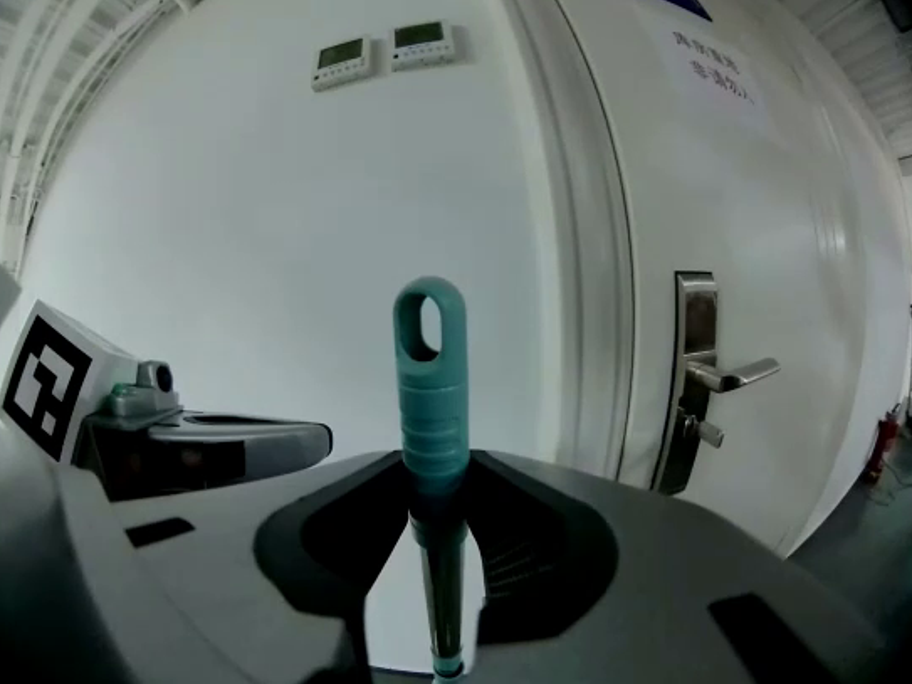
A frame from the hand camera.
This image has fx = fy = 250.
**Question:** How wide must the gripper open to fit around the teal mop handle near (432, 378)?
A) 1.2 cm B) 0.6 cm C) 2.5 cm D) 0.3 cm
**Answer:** C

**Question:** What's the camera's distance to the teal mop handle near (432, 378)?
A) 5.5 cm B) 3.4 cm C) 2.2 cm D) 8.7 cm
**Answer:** D

